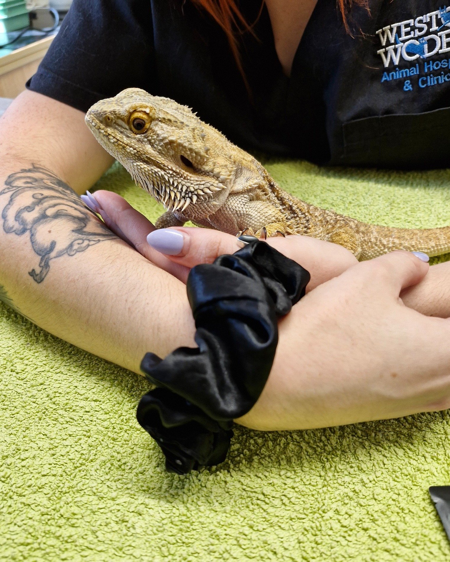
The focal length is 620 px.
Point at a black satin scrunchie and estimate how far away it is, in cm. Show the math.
Position in the image: (220, 354)
Edges: (166, 467), (271, 248)
Apparent size = √((271 - 166)² + (467 - 248)²) = 243 px
Actual size ≈ 10.5 cm
Distance = focal length × actual size / apparent size = 620 × 10.5 / 243 = 26.8 cm
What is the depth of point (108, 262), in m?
0.331
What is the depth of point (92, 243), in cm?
34.3
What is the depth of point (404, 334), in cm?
28.7
